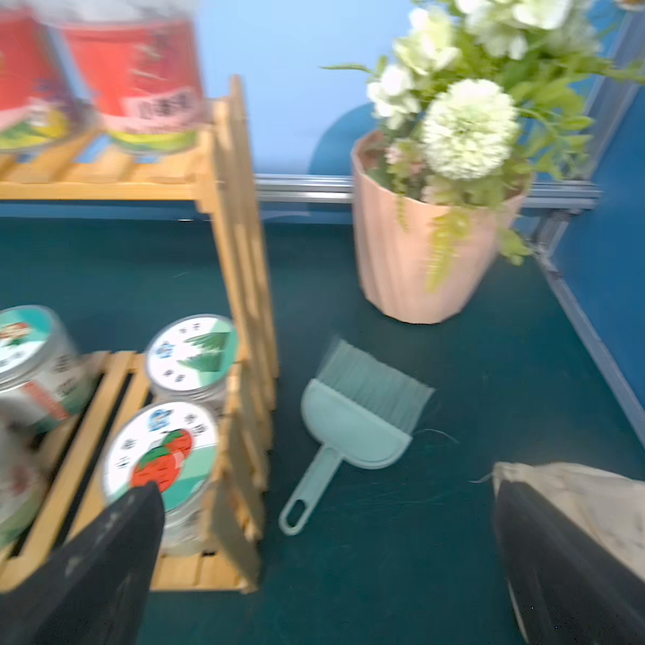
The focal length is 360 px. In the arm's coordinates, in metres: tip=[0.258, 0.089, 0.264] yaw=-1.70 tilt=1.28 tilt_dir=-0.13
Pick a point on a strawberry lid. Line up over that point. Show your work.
Strawberry lid: at (162, 456)
Where the gripper would land: (319, 644)
Error right in the picture: about -0.115 m
Error up in the picture: about 0.082 m
Picture right, in the arm's axes = (cos(yaw), sin(yaw)) = (cos(-1.70), sin(-1.70)) = (-0.129, -0.992)
Picture up, in the arm's axes = (-sin(yaw), cos(yaw)) = (0.992, -0.129)
Move = error right * picture right + error up * picture up = -0.115 * (-0.129, -0.992) + 0.082 * (0.992, -0.129) = (0.096, 0.104) m
Goal = tip + move = (0.258, 0.089) + (0.096, 0.104) = (0.354, 0.193) m
Length of the move = sqrt(0.096^2 + 0.104^2) = 0.142 m
Lined up before the move (within 0.02 m)? 0.142 >= 0.02, so no
